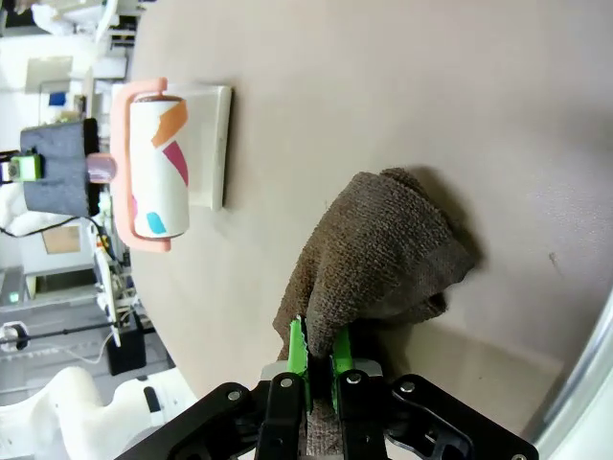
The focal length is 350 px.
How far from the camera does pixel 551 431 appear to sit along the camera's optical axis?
0.307 ft

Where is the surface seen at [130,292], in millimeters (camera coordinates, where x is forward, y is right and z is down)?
(1989, -1101, 351)

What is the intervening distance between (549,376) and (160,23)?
0.593 metres

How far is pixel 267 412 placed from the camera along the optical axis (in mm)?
85

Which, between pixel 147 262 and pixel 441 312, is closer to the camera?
pixel 441 312

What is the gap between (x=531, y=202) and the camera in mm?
110

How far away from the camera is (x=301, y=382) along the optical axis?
0.098m

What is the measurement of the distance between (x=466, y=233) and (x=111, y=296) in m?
2.121

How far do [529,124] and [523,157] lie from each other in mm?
13

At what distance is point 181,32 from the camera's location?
36.0 cm

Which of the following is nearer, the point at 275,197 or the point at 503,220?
the point at 503,220

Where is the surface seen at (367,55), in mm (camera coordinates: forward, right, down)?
(160, 31, -92)

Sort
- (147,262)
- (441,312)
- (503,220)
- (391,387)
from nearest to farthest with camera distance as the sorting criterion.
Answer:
(391,387) → (503,220) → (441,312) → (147,262)

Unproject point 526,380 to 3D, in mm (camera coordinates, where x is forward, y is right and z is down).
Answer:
(115, 89, 59)

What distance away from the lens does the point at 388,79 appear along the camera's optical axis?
0.153m

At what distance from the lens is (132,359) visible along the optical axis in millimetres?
2204

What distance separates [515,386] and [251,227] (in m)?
0.211

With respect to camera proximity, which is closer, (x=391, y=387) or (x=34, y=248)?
(x=391, y=387)

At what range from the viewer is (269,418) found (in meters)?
0.083

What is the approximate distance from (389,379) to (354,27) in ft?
0.621

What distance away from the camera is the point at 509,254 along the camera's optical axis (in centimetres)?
12.0

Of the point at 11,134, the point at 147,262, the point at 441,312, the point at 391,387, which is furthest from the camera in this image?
the point at 11,134

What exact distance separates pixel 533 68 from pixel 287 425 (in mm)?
142
